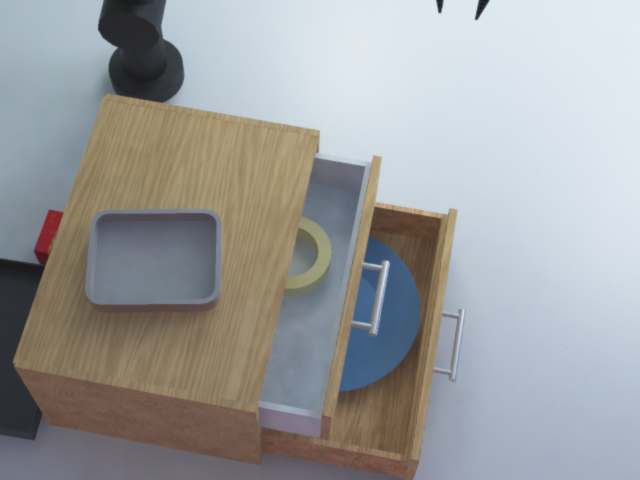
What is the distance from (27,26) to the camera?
1.833 m

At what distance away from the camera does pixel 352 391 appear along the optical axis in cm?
153.8

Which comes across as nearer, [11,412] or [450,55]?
[11,412]

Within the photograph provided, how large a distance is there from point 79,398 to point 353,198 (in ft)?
1.525

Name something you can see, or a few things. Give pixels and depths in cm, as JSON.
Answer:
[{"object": "tray", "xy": [154, 260], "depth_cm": 139.2}]

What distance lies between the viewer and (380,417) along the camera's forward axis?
152.1cm

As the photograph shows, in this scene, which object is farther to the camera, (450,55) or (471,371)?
(450,55)

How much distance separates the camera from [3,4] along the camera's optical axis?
6.079 ft

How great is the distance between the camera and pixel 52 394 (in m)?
1.395

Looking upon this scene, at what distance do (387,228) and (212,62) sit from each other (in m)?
0.420

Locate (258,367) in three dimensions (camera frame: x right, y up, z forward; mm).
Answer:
(-74, -153, 1333)

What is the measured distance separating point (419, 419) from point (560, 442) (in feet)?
0.749

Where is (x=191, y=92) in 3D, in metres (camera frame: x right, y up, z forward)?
(-0.206, 0.236, 1.779)

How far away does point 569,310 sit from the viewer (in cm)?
161.7

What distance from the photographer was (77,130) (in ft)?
5.712

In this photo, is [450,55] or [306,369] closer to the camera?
[306,369]

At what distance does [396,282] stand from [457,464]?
271mm

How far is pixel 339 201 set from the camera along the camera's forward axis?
155.8 centimetres
